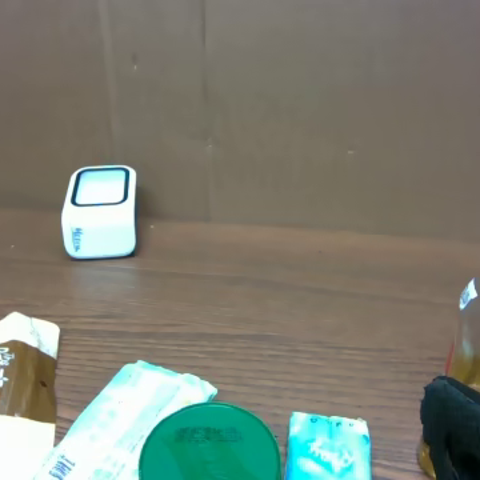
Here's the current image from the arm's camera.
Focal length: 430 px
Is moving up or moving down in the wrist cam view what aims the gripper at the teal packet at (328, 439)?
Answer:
To point straight at the teal packet at (328, 439), the robot's hand shifts in its camera picture down.
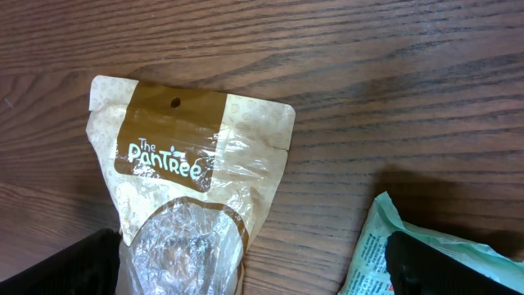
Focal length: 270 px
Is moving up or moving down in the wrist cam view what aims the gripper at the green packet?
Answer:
To point straight at the green packet, the robot's hand shifts in its camera picture down.
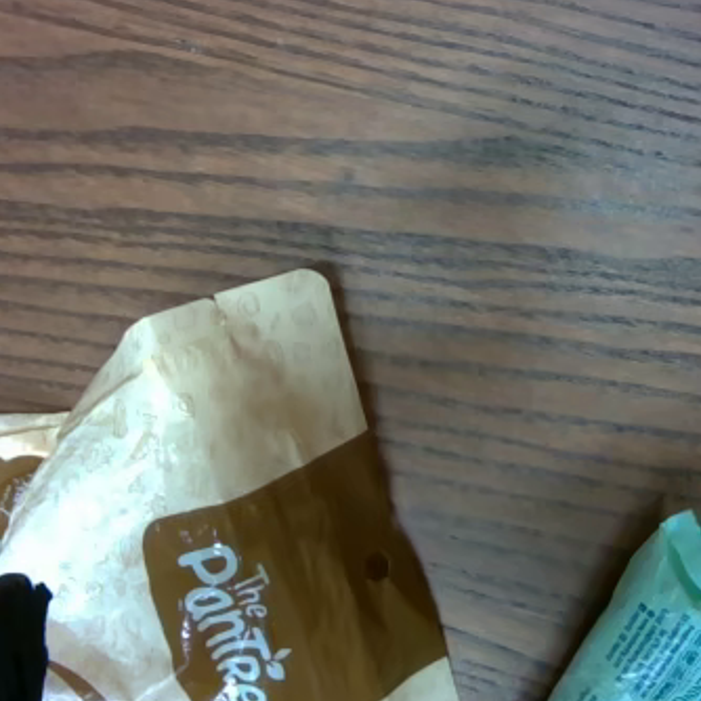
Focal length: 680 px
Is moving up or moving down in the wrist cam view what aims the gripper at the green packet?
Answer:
To point straight at the green packet, the robot's hand shifts in its camera picture down.
